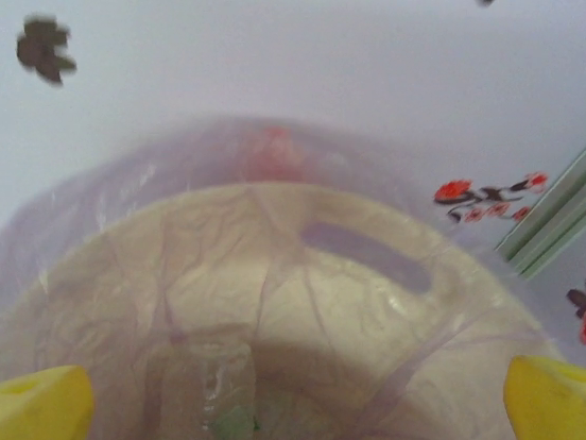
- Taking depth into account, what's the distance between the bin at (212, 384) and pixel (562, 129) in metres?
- 0.357 m
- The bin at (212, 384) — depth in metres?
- 0.354 m
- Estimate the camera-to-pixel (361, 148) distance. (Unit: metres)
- 0.324 m
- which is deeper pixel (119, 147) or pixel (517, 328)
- pixel (119, 147)
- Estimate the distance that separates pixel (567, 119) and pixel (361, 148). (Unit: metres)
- 0.164 m
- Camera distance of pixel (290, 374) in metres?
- 0.403 m
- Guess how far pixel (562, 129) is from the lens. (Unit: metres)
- 0.330 m
